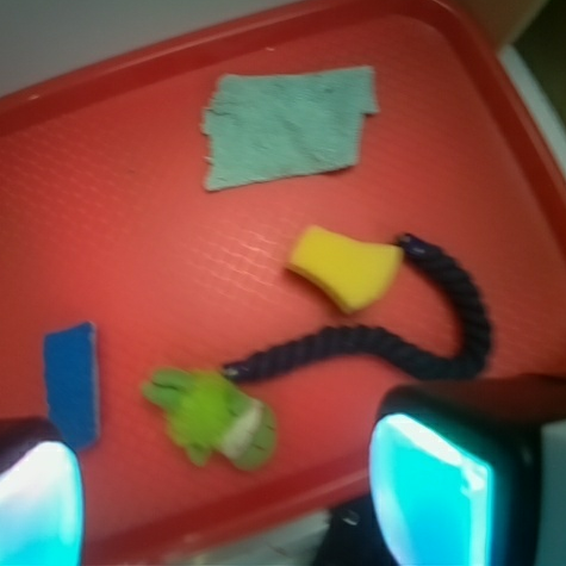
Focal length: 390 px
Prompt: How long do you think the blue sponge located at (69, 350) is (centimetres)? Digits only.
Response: 7.0

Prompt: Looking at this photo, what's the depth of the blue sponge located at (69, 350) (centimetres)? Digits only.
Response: 23.2

